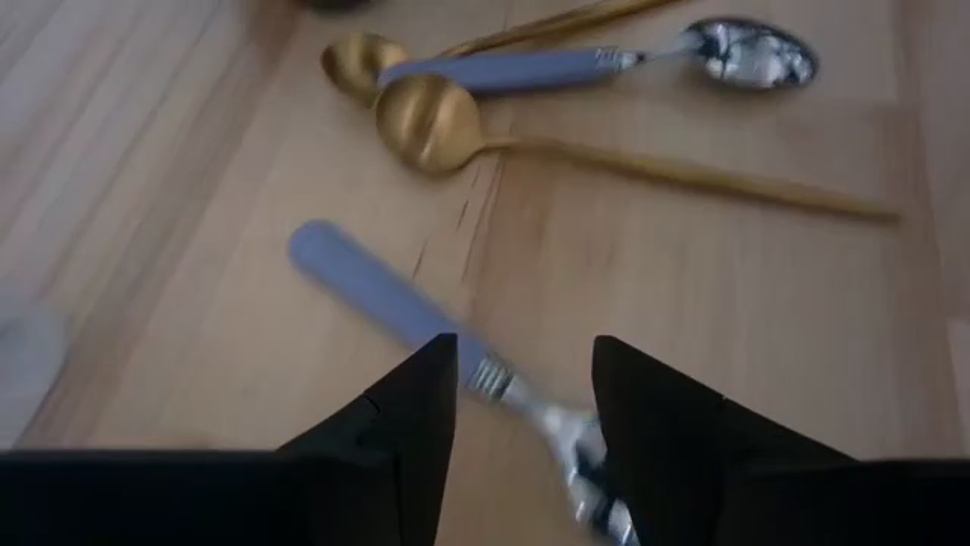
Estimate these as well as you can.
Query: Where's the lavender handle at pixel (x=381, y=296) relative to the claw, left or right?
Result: left
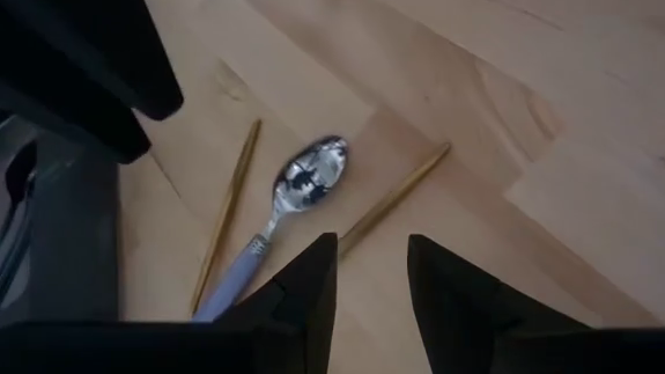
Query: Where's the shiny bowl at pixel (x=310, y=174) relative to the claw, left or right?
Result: left
